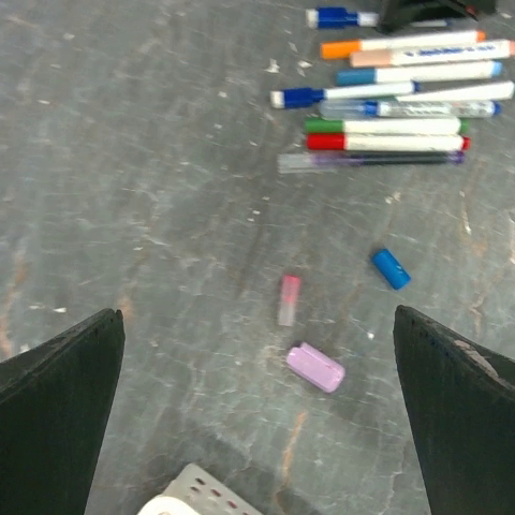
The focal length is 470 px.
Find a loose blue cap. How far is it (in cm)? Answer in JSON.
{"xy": [390, 268], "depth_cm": 34.8}
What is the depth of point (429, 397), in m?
0.116
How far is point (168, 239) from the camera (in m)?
0.381
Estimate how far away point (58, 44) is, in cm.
39.3
